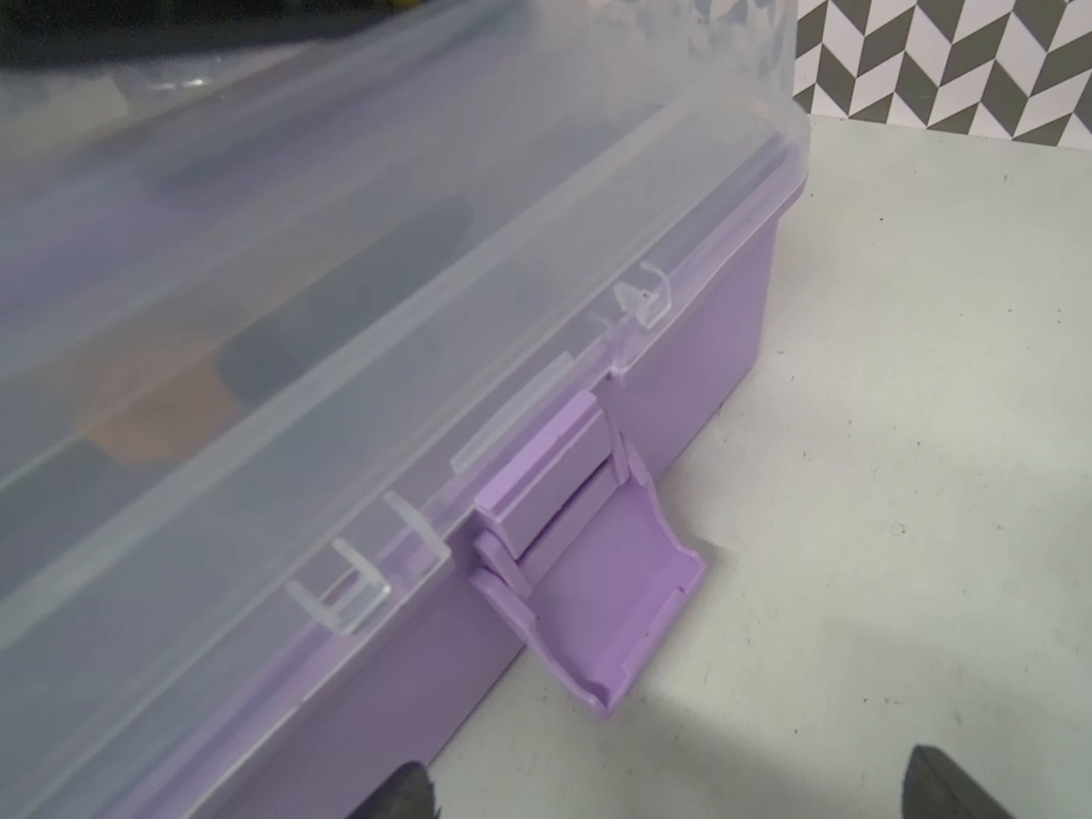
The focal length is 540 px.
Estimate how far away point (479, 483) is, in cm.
10.3
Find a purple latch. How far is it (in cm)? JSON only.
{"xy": [586, 575], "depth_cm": 13.7}
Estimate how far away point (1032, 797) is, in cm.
13.6
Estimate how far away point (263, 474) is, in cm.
9.1
